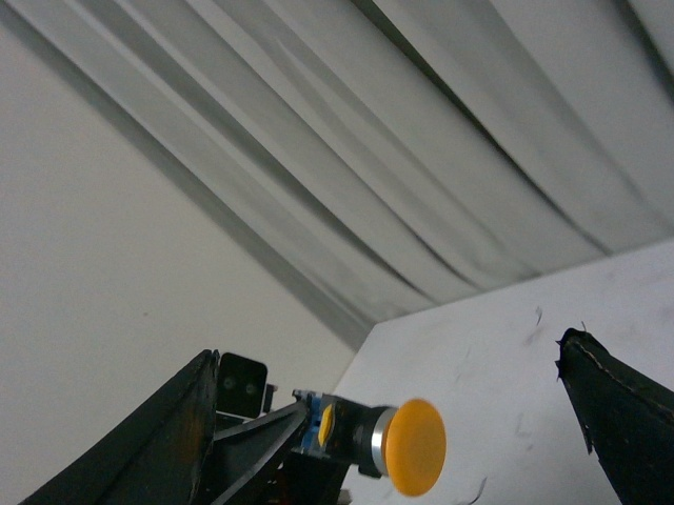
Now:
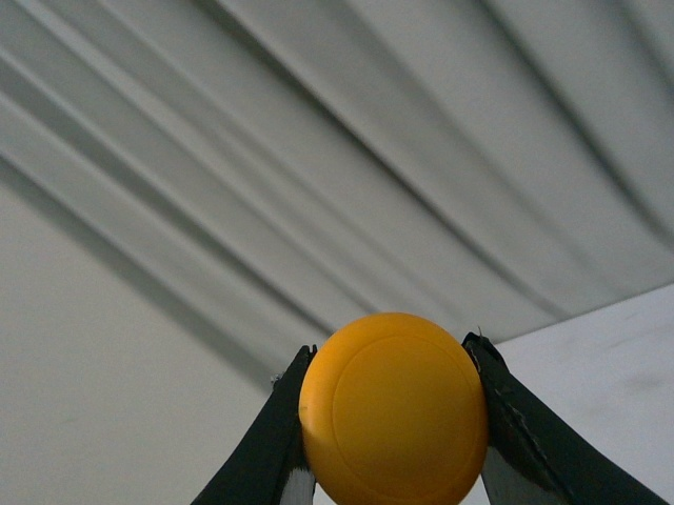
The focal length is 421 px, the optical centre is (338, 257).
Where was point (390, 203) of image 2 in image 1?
[442, 130]
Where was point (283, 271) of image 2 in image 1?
[332, 195]
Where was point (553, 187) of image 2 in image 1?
[609, 119]
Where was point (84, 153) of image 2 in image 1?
[154, 67]
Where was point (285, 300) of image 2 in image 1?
[331, 223]
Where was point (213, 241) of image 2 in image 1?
[268, 161]
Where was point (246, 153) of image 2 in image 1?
[307, 72]
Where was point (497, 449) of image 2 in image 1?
on the gripper
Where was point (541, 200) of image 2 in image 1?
[595, 133]
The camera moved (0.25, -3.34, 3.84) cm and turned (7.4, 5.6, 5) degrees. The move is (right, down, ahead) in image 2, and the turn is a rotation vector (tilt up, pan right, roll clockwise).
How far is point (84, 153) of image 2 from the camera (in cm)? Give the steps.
Match in image 1: (154, 67)
Lens distortion: small
Corrected for the turn = (154, 67) rotated by (-7.4, -5.6, -5) degrees = (99, 140)
Parallax in x = 99 - 84 = 15 px
Pixels from centre = 99 - 338 = -239 px
Depth = (focal length * move right - pixels from centre * move ahead) / parallax = (421 * 0.25 - (-239) * 3.84) / 15 = (105.25 - (-917.76)) / 15 = 1023.01 / 15 = 68.2 cm
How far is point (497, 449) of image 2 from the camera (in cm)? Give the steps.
Match in image 1: it moves with the camera, so can't triangulate
Depth ~ 8.2 cm
